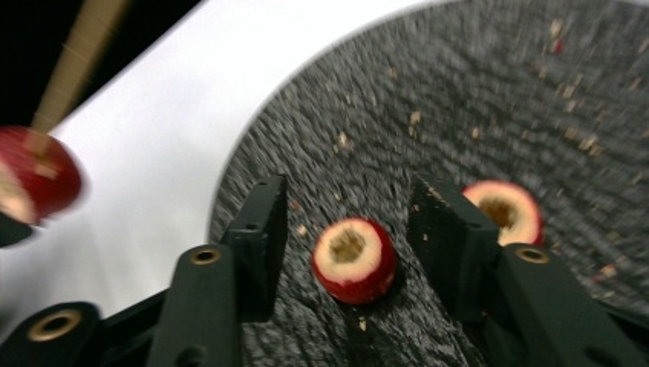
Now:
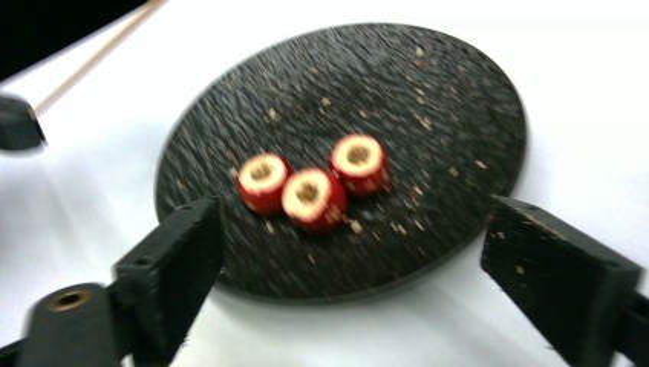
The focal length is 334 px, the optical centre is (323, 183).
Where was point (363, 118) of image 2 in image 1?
[478, 140]
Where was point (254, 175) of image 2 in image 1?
[337, 249]
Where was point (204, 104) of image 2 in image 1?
[255, 135]
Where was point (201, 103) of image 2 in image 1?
[252, 133]
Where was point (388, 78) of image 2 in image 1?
[504, 77]
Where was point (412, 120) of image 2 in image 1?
[562, 139]
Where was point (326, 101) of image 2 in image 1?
[416, 117]
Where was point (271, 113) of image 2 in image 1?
[342, 140]
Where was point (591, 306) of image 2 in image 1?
on the gripper
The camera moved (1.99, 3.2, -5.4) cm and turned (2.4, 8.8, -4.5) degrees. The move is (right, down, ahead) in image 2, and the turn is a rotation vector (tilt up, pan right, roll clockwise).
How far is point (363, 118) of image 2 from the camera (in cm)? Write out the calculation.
In image 1: (478, 140)
Lens distortion: small
Corrected for the turn = (478, 140) rotated by (-2.4, -8.8, 4.5) degrees = (421, 166)
Shift in x = 421 - 363 = 58 px
Pixels from centre = 421 - 323 = 98 px
Depth = (focal length * move right - pixels from centre * move ahead) / shift = (334 * 1.99 - 98 * (-5.4)) / 58 = (664.66 - (-529.2)) / 58 = 1193.86 / 58 = 20.6 cm
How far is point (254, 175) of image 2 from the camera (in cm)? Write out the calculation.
In image 1: (337, 249)
Lens distortion: small
Corrected for the turn = (337, 249) rotated by (-2.4, -8.8, 4.5) degrees = (280, 263)
Shift in y = 263 - 175 = 88 px
Pixels from centre = 263 - 183 = 80 px
Depth = (focal length * move down - pixels from centre * move ahead) / shift = (334 * 3.2 - 80 * (-5.4)) / 88 = (1068.8 - (-432)) / 88 = 1500.8 / 88 = 17.1 cm
